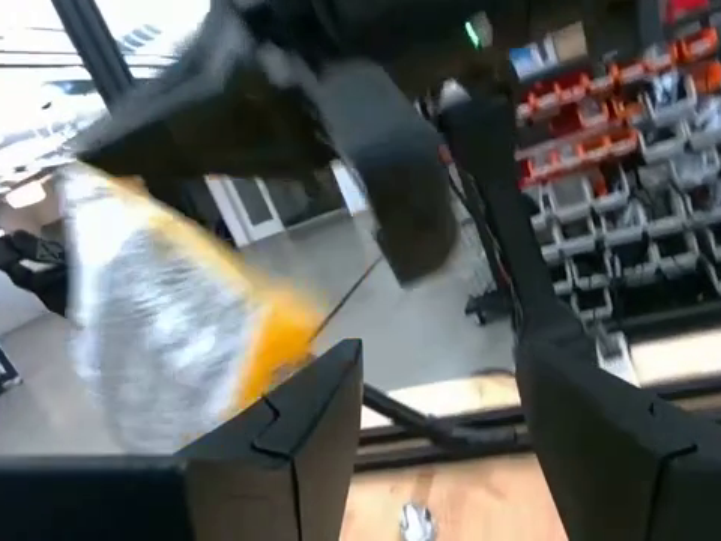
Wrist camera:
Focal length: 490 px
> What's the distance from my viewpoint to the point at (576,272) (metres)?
2.08
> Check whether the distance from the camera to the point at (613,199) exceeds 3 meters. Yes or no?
No
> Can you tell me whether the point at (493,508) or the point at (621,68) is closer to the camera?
point at (493,508)
